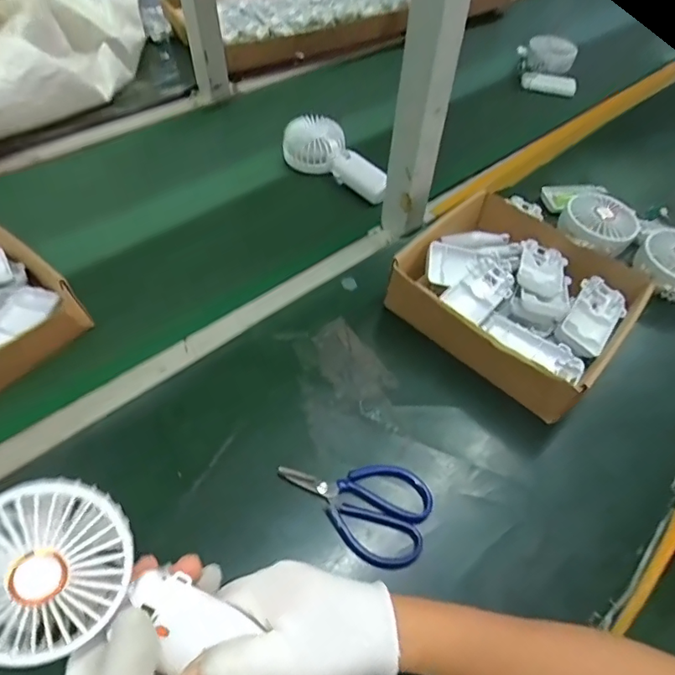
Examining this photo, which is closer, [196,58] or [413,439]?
[413,439]

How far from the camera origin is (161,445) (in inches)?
16.94

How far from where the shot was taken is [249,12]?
887 mm

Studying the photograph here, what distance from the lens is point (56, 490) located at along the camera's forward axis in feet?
0.882

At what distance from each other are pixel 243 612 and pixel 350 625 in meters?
0.066

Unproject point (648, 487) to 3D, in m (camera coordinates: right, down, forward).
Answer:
(0.288, 0.139, 0.459)

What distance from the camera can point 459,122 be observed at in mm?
1080

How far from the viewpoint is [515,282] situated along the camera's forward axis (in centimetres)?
50.0

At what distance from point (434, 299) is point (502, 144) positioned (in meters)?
0.627

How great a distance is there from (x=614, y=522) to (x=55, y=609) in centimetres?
41.6

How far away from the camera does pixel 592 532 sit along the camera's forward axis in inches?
16.61

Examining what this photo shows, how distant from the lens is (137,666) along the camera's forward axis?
26.3 cm

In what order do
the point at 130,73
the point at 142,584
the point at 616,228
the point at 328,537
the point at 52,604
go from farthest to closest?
1. the point at 130,73
2. the point at 616,228
3. the point at 328,537
4. the point at 142,584
5. the point at 52,604

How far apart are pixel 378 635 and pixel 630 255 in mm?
527

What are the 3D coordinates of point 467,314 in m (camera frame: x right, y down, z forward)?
(0.133, -0.024, 0.508)

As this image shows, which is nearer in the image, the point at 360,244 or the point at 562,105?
the point at 360,244

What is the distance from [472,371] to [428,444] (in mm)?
98

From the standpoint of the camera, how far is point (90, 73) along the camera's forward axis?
0.777 m

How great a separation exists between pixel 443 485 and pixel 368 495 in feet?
0.222

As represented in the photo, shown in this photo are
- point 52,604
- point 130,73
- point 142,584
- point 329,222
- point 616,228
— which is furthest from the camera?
point 130,73

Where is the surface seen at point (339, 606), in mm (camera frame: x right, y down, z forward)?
(1, 165, 304)

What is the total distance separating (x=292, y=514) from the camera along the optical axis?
41.1 cm
